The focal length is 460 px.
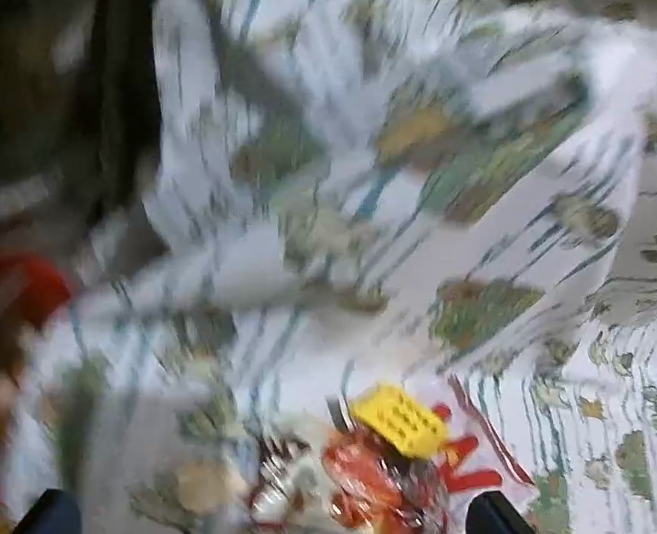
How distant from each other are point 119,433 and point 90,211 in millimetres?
312

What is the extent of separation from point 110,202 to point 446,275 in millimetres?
379

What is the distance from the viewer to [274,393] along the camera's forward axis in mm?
281

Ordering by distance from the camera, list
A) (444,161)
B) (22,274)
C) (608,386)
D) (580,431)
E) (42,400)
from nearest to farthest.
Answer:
(444,161) < (42,400) < (22,274) < (580,431) < (608,386)

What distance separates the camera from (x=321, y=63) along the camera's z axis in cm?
29.6

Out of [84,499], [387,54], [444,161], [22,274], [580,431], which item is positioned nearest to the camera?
[444,161]

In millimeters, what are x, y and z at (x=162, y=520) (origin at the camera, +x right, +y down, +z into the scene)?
(-88, 134, 206)

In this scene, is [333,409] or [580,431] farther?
[580,431]

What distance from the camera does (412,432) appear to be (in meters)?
0.27

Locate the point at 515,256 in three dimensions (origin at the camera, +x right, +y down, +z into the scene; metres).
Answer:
(0.100, -0.009, 0.232)

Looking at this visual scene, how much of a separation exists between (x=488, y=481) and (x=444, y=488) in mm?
36

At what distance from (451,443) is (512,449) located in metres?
0.08

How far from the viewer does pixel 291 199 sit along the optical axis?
196mm

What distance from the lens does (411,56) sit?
29.7 cm

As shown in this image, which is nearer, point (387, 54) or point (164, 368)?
point (164, 368)

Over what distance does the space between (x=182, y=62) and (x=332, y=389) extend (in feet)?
0.93

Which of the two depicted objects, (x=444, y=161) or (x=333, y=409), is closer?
(x=444, y=161)

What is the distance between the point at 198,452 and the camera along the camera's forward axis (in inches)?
9.43

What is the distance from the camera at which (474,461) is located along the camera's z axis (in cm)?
27.1

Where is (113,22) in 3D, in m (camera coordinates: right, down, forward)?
(-0.167, -0.216, 0.316)

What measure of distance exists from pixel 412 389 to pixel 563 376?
0.532 feet

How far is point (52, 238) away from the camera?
1.343 ft

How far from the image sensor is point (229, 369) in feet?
0.86
